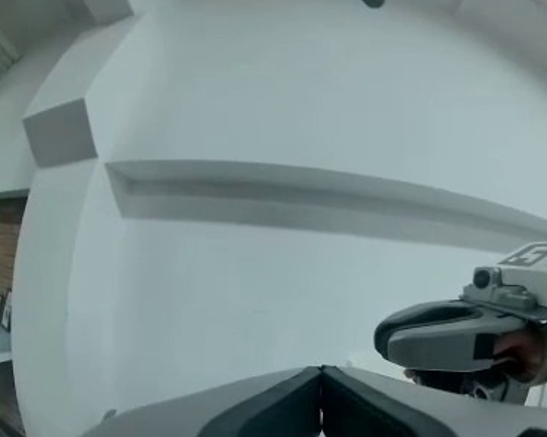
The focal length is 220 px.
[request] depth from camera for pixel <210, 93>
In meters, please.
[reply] 0.803
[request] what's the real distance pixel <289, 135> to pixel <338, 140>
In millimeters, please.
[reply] 158
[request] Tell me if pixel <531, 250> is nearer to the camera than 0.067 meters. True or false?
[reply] false
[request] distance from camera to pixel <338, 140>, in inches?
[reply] 27.5
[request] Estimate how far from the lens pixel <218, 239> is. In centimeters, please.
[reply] 79.9
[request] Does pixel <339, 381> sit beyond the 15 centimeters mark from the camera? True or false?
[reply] false
